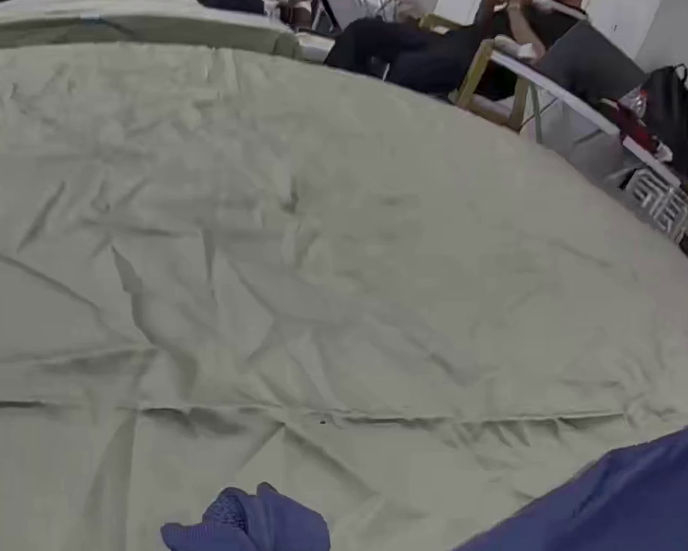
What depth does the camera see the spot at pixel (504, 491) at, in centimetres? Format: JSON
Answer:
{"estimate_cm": 20.8}
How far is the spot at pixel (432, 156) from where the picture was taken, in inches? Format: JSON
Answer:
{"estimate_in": 21.8}
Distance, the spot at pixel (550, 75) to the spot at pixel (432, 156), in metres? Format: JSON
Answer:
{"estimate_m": 0.809}
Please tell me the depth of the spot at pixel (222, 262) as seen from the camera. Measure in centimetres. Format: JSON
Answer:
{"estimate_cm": 25.6}
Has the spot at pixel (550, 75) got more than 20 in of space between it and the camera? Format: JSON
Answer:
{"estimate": true}
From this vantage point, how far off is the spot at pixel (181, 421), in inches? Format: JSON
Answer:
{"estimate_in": 6.7}
